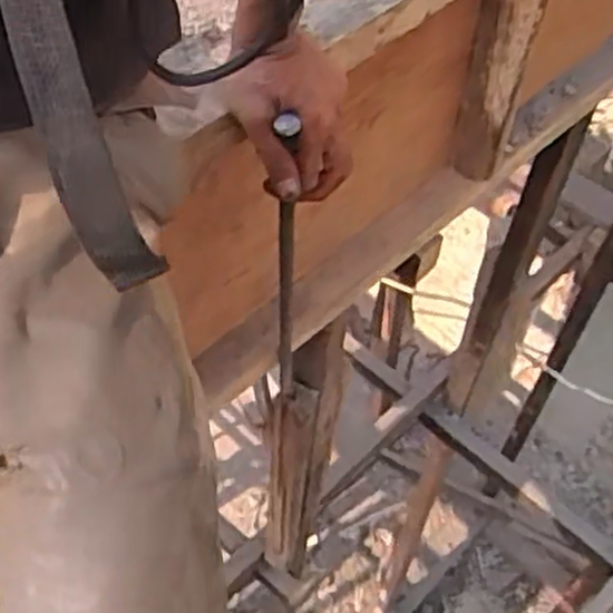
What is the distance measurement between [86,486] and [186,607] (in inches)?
2.70

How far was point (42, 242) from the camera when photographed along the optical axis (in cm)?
38.7

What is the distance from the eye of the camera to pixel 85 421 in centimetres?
36.8

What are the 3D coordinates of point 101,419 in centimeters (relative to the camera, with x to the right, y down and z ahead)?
(-8.9, 4.9, 36.9)

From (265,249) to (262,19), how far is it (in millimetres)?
325

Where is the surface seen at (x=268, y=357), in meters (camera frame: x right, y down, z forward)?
(-0.045, 0.059, 1.009)

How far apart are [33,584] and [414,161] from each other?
77.4 centimetres

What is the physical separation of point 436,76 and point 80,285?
0.682 meters

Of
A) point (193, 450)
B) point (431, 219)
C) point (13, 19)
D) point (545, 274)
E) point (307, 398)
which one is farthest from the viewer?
point (545, 274)

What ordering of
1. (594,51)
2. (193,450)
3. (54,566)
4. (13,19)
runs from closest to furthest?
(13,19), (54,566), (193,450), (594,51)

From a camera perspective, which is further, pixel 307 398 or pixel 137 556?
pixel 307 398

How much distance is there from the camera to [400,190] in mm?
1041

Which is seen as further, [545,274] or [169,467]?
[545,274]

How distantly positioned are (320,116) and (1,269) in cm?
32.1

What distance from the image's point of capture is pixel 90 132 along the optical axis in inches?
10.68

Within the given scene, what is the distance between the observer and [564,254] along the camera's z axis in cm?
253.8

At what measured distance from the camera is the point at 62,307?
38.1 cm

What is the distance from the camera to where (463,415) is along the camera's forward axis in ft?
7.198

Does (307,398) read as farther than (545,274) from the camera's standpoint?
No

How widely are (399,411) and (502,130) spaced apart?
1.231 metres

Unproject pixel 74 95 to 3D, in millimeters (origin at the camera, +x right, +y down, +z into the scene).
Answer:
(-71, -64, 263)

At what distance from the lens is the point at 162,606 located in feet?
1.175

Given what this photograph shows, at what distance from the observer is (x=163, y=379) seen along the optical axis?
0.399m
